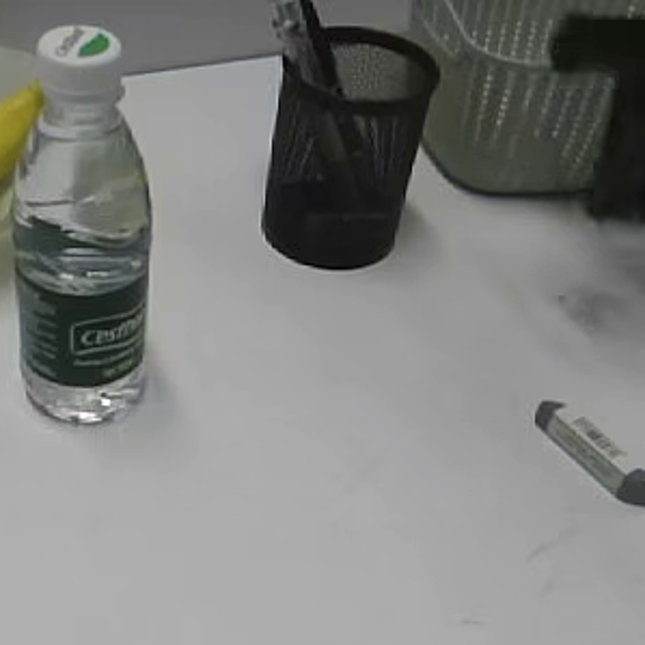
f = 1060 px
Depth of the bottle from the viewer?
~42.6 centimeters

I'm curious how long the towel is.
This photo doesn't show any towel.

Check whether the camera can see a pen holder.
Yep

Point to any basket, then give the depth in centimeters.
(492, 104), 60.0 centimeters

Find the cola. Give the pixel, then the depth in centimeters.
No cola in view, so I can't say.

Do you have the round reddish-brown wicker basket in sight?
Nope

